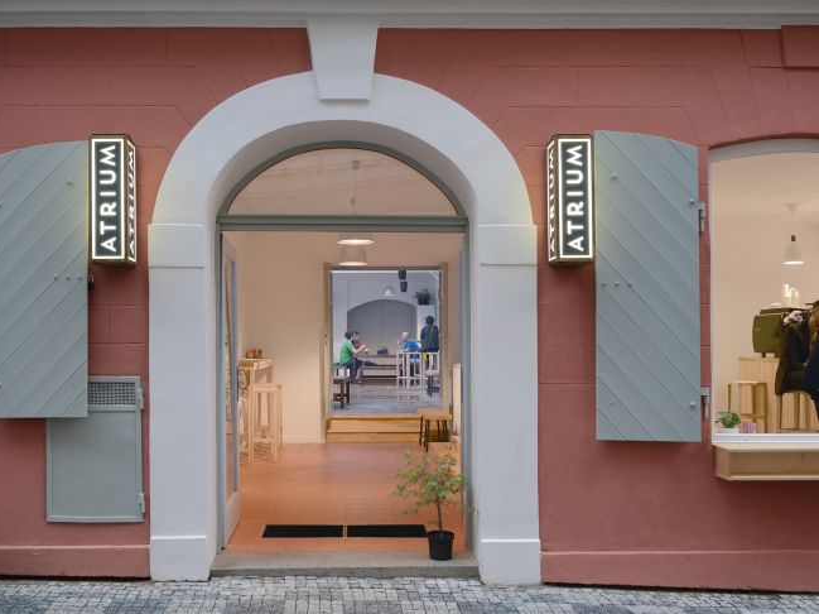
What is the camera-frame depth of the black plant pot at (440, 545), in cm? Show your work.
Opposite edges: (440, 529), (440, 561)
Physical span across the view ≈ 21.5 cm
Apparent span = 561 − 529 = 32 px
Focal length ≈ 700 px
Depth = focal length × physical span / apparent span = 700 × 21.5 / 32 = 470.3 cm
